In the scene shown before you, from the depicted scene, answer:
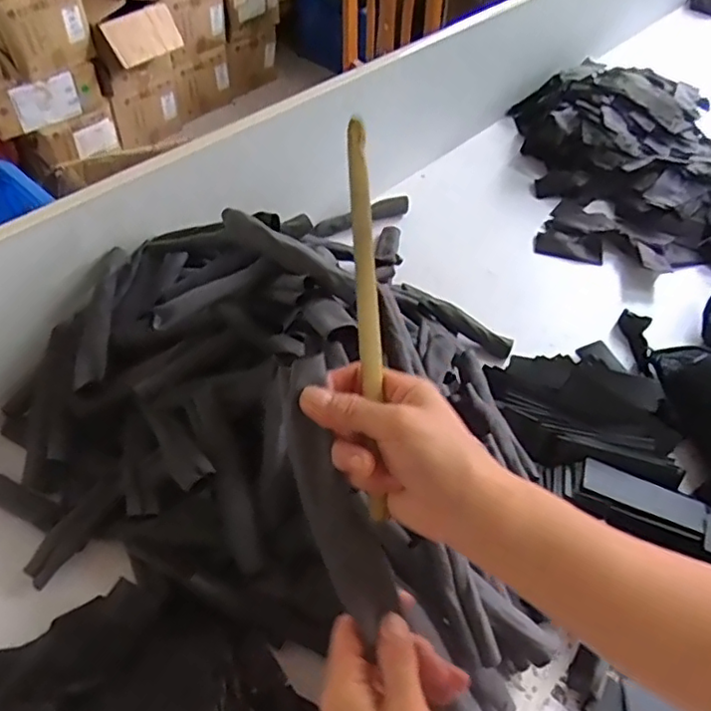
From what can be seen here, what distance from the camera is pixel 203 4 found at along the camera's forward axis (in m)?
2.29

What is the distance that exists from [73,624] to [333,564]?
369 mm

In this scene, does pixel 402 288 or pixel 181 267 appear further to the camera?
pixel 402 288

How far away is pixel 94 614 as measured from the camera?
23.39 inches

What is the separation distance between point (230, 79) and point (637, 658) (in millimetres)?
2746

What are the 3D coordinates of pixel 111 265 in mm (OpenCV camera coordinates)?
(-290, -107, 717)

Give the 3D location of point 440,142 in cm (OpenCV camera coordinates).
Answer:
(21.3, -53.1, 150.9)

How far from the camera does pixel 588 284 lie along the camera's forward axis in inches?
41.07

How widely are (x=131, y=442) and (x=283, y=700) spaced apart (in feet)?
1.01

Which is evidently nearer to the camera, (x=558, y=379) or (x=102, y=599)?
(x=102, y=599)

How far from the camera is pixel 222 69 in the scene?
100.51 inches

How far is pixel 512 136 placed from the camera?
1291 millimetres

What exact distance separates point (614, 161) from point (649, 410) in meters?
0.59

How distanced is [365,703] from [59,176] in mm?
960

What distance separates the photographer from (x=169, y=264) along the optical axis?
784mm

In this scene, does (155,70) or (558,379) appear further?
(155,70)

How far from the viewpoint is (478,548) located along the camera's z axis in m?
0.34

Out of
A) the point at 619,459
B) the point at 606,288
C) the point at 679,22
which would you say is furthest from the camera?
the point at 679,22

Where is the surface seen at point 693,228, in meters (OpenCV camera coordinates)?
(0.612, -0.230, 1.094)

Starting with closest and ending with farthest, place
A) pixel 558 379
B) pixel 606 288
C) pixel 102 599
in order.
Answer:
pixel 102 599, pixel 558 379, pixel 606 288

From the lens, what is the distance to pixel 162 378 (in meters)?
0.63

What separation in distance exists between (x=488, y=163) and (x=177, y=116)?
1.79 m

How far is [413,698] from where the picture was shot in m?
0.33
